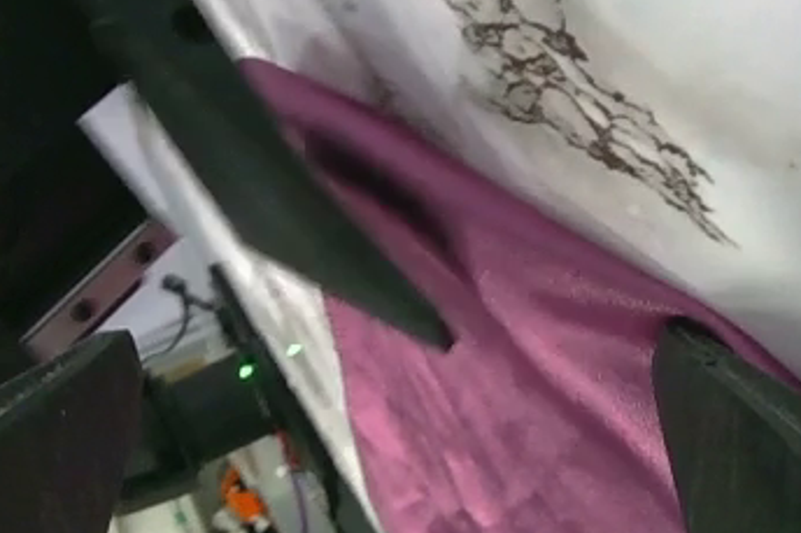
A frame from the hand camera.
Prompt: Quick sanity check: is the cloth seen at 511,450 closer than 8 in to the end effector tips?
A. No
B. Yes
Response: B. Yes

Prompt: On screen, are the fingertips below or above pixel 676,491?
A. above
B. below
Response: A. above

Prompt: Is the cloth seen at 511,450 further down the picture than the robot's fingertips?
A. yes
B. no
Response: A. yes

